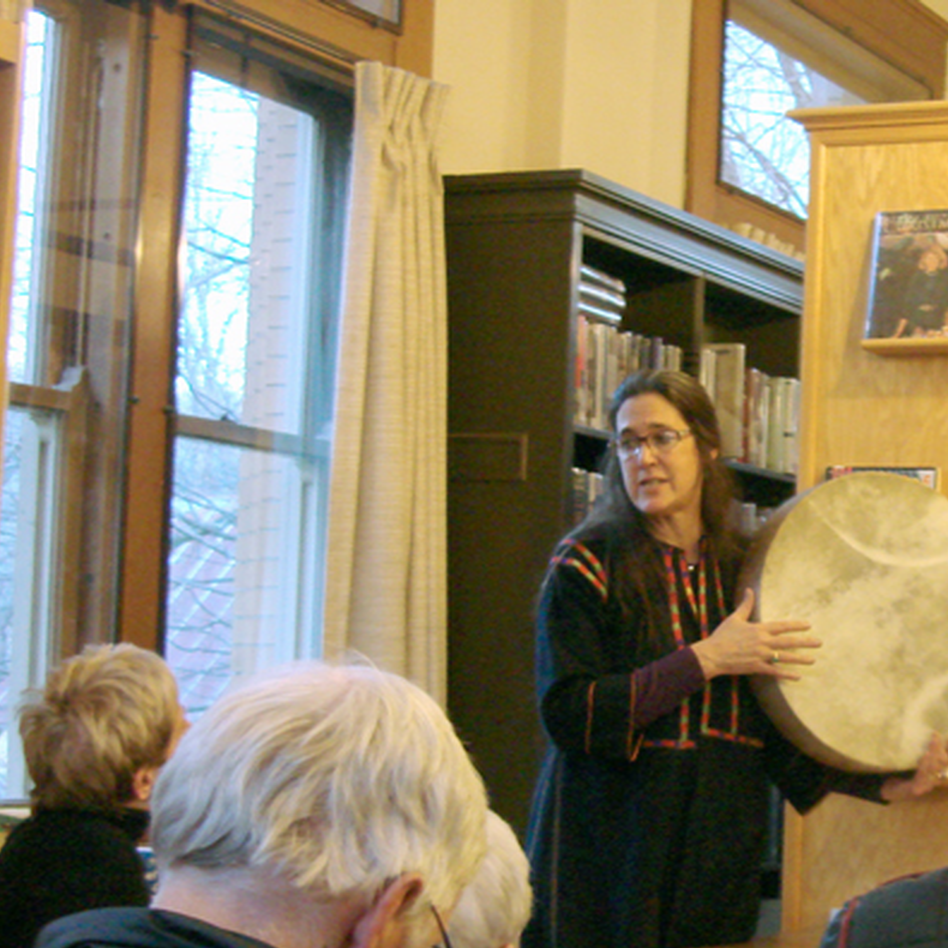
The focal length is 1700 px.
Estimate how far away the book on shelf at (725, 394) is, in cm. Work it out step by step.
Edge pixels: (727, 342), (726, 457)
Actual size ≈ 31.9 cm
Apparent size = √((727 − 726)² + (457 − 342)²) = 115 px
Depth = focal length × actual size ÷ apparent size = 1700 × 31.9 ÷ 115 = 471.6 cm
